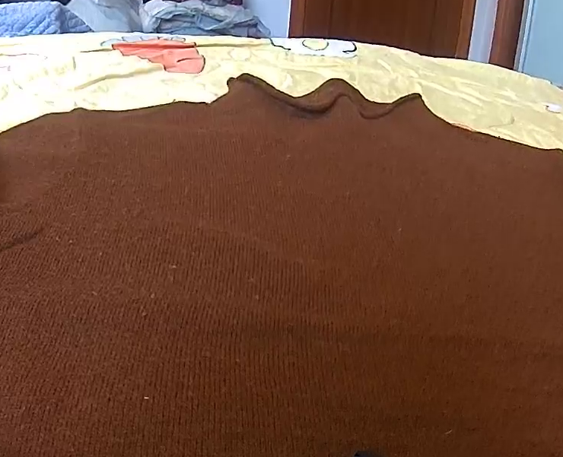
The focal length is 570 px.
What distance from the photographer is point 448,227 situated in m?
0.27

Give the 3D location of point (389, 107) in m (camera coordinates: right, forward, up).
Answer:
(0.084, 0.423, 0.092)

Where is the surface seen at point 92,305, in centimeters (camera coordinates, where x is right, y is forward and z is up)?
(-6.4, 18.4, -2.5)

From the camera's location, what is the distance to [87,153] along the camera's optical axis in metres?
0.29

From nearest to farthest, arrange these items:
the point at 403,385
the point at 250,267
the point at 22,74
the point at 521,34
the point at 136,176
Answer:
the point at 403,385 < the point at 250,267 < the point at 136,176 < the point at 22,74 < the point at 521,34

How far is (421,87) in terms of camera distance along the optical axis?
54.4 centimetres

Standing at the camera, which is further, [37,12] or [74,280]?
[37,12]

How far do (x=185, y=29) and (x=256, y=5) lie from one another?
510mm

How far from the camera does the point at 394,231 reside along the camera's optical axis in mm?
254

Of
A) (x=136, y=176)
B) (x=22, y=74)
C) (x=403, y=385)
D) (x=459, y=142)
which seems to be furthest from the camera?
(x=22, y=74)

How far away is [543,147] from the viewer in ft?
1.45

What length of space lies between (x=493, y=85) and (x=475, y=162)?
0.32m

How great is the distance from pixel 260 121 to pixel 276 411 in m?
0.24

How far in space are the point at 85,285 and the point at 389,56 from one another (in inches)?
21.79

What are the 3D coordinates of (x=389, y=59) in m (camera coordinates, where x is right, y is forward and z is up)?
(0.130, 0.638, 0.197)

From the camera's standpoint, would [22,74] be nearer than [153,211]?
No

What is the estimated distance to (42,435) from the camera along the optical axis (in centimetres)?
13.5

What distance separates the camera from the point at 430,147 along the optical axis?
0.36 metres

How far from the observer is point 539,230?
28.1cm

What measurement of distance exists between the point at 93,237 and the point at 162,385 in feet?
0.28

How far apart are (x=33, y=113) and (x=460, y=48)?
258.2 cm

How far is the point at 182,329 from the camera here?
0.591 ft

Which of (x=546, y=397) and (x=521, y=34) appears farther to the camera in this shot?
(x=521, y=34)
